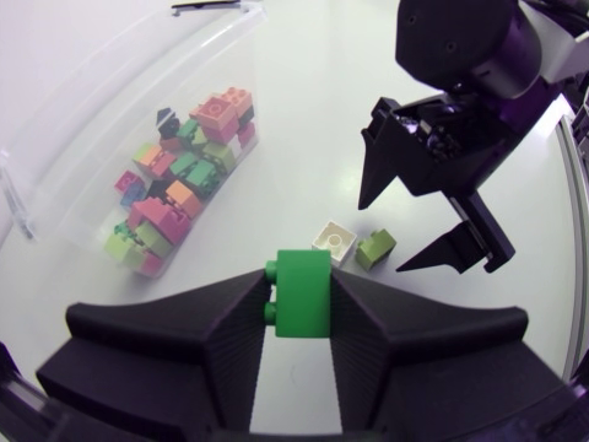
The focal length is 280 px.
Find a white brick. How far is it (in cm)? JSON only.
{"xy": [334, 241], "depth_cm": 26.0}
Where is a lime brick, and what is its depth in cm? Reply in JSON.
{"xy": [378, 249], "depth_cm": 24.0}
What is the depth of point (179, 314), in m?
0.049
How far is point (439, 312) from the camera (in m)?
0.048
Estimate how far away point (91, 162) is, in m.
0.132
